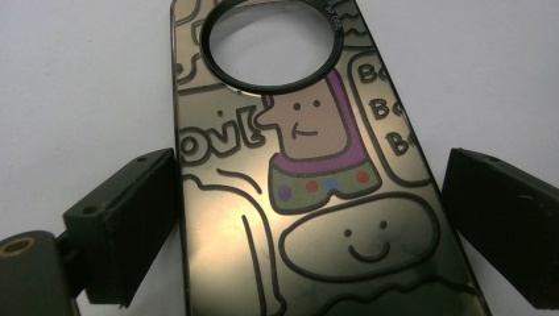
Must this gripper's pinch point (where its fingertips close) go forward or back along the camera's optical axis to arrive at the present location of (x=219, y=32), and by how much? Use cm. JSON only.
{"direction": "forward", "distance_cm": 1.9}

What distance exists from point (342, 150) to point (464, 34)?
0.089 metres

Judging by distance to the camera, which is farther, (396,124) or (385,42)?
(385,42)

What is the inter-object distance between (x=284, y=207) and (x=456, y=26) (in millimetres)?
117

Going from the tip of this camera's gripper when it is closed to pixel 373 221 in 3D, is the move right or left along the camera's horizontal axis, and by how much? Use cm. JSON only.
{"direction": "right", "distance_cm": 1.8}

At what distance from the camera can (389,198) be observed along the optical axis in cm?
8.6

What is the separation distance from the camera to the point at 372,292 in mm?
76

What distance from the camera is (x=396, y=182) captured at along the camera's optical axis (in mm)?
88

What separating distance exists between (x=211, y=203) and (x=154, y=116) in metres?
0.049

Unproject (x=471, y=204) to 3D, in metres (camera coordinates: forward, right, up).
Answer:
(0.076, 0.051, -0.012)

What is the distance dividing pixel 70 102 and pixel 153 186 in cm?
7.3

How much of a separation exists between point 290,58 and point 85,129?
0.087 metres

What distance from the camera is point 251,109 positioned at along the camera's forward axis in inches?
3.93

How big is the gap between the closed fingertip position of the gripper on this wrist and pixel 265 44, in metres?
0.057

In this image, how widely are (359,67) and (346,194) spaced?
0.164 ft

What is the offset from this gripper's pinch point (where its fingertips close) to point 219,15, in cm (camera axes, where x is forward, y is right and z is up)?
(1.2, -3.6, 6.4)

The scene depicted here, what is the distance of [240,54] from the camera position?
12.4 centimetres

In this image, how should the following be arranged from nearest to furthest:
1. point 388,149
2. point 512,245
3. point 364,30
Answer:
point 512,245, point 388,149, point 364,30

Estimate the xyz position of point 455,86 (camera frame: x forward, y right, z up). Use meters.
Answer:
(0.116, 0.072, 0.029)

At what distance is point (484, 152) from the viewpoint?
0.342ft

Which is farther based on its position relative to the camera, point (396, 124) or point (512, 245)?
point (396, 124)

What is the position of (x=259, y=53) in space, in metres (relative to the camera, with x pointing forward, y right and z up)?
(0.125, -0.009, 0.046)

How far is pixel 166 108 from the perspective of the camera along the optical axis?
114 millimetres

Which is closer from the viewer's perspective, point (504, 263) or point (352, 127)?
point (504, 263)

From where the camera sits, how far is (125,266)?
0.207 feet

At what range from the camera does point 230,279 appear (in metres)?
0.078

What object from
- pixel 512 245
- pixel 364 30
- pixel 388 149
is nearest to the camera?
pixel 512 245
